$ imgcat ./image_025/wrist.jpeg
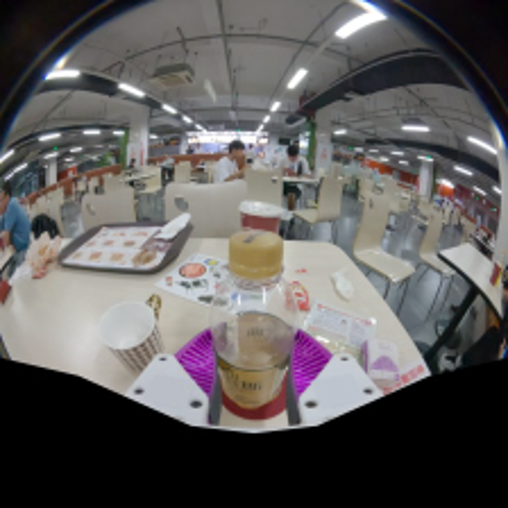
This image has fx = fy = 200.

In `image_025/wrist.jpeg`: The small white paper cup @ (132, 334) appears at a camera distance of twenty-two centimetres.
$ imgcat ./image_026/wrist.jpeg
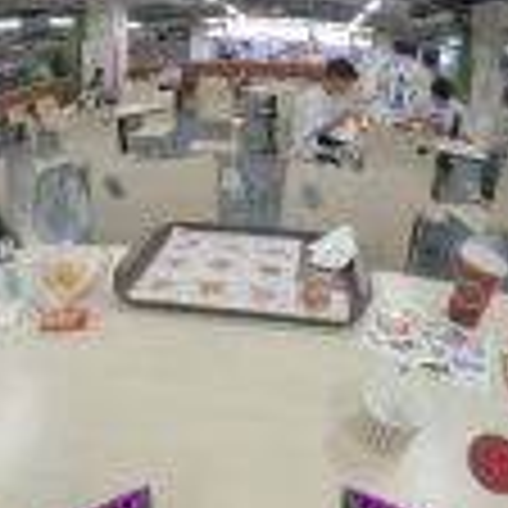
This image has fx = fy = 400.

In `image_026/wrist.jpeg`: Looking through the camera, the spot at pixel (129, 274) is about sixty-six centimetres away.
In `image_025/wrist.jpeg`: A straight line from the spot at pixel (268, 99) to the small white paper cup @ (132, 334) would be seven hundred one centimetres long.
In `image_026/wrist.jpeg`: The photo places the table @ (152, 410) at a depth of forty-three centimetres.
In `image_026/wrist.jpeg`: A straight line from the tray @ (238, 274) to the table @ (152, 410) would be thirty-one centimetres long.
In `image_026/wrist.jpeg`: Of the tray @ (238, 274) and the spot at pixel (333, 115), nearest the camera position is the tray @ (238, 274).
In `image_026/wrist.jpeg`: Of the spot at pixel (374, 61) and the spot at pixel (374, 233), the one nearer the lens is the spot at pixel (374, 233).
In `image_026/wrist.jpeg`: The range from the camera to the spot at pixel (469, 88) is five hundred thirty-one centimetres.
